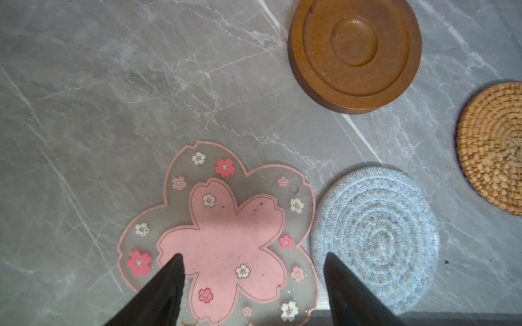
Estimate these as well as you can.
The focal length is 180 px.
Prompt: Is the thin pink flower coaster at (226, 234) right of the gripper or left of it?
a) right b) left
Response: b)

Prompt: How much left-right adjustment before the fingers are lined up with the ropy blue round?
a) right: 9.7 centimetres b) left: 9.7 centimetres
Response: a)

Prompt: Ignoring left-right and up-down, how far ahead of the fingers along the approach axis is the thin pink flower coaster?
a) 7.3 centimetres b) 4.3 centimetres
Response: b)

Prompt: how far in front of the tool tip is the ropy blue round, along the approach
a) 2.6 centimetres b) 4.0 centimetres
Response: b)

